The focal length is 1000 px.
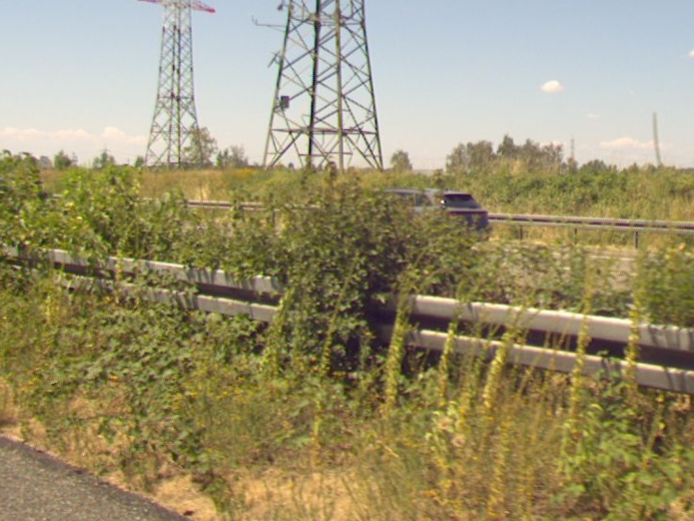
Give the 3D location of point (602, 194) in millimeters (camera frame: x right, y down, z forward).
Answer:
(8199, -2006, 31400)

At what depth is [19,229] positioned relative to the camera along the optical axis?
946 centimetres

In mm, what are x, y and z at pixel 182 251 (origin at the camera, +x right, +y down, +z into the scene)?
(-1200, -78, 7749)

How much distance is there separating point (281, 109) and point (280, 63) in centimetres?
306

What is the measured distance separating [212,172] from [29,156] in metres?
42.5

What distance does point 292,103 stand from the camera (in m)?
66.6

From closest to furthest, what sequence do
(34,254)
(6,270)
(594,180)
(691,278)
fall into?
(691,278) < (34,254) < (6,270) < (594,180)

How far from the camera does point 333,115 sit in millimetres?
64686

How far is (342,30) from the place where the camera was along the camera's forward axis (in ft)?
228

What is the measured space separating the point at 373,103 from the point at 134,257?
2443 inches

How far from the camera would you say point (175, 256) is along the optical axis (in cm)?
789

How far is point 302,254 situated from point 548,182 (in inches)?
1082

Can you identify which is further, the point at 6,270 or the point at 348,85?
the point at 348,85

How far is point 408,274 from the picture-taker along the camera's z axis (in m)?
17.0

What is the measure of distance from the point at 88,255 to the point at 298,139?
193 ft

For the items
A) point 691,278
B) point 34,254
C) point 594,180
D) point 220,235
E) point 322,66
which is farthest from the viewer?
point 322,66

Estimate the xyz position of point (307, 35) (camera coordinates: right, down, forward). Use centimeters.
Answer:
(-273, -1522, 6967)

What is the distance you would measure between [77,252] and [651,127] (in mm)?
5886

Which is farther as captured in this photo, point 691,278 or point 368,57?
point 368,57

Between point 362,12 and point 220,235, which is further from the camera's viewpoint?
point 362,12

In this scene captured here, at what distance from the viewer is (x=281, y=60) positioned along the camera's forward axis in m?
67.3

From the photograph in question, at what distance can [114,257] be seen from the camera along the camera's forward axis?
8121 mm

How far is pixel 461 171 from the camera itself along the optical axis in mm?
36753
